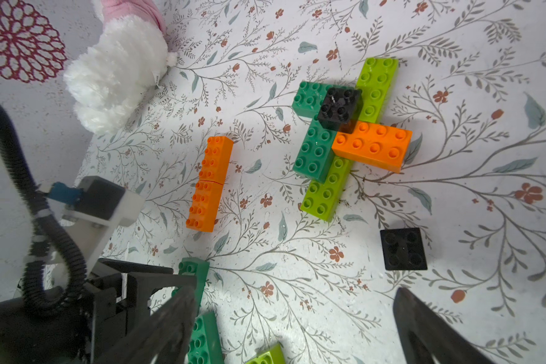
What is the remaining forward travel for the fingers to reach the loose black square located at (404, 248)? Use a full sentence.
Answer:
For the fingertips to be even with the loose black square located at (404, 248), the arm must advance 0.072 metres.
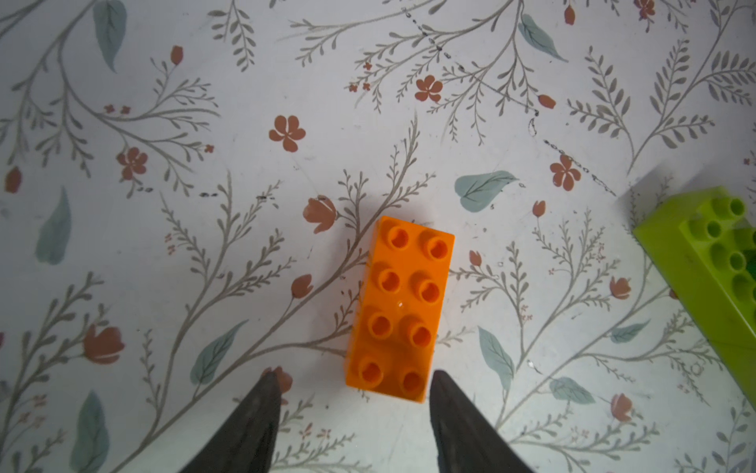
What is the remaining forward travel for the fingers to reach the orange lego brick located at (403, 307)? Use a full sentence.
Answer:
For the fingertips to be even with the orange lego brick located at (403, 307), the arm must advance 0.017 metres.
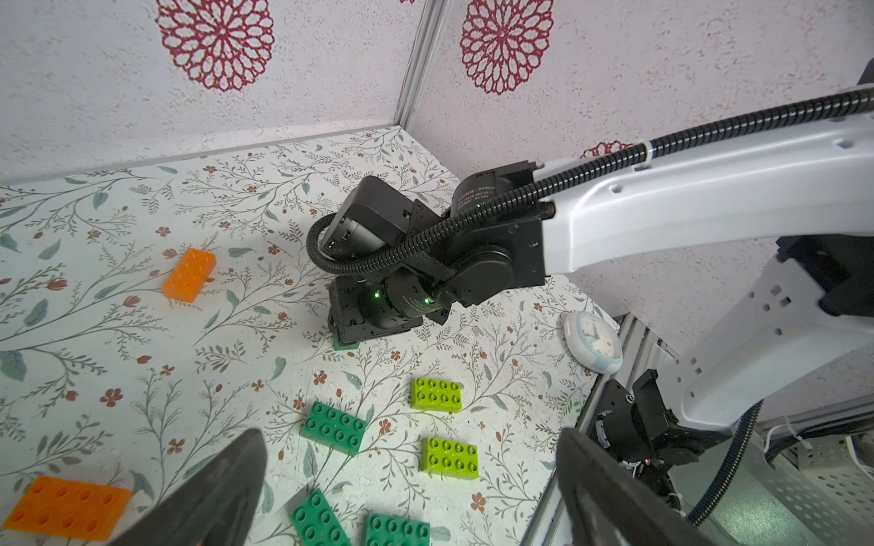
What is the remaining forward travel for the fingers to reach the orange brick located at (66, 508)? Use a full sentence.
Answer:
For the fingertips to be even with the orange brick located at (66, 508), the arm must advance 0.070 metres.
